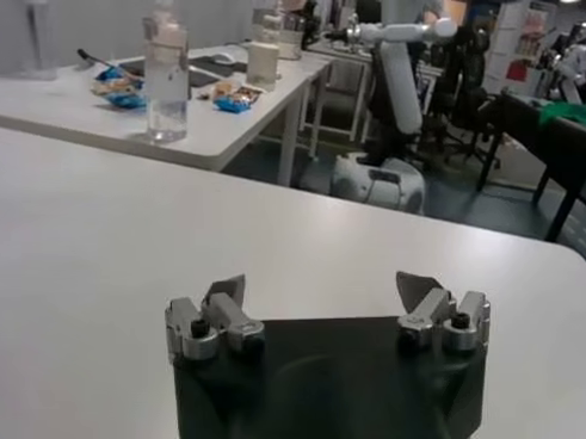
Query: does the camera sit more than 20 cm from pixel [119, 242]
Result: yes
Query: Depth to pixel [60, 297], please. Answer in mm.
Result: Somewhere near 356 mm.
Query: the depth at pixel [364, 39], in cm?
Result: About 179.4 cm from the camera.
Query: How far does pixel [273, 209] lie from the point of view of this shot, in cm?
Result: About 54.8 cm.
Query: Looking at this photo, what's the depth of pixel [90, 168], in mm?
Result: 587 mm from the camera.
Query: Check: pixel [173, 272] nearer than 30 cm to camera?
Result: no
